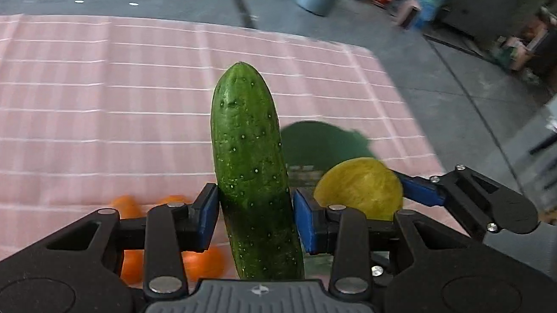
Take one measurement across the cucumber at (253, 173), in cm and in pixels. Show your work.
Physical span ≈ 3.1 cm
Opposite edges: (217, 180), (285, 167)
Span in pixels = √((285 − 217)² + (180 − 167)²) = 69 px
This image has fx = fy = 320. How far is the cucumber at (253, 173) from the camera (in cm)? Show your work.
Depth = focal length × physical span / span in pixels = 320 × 3.1 / 69 = 14.4 cm
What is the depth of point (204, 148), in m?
0.40
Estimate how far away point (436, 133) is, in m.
1.40
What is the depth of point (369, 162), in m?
0.20
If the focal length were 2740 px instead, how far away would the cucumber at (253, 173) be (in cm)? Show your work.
Depth = focal length × physical span / span in pixels = 2740 × 3.1 / 69 = 123.1 cm
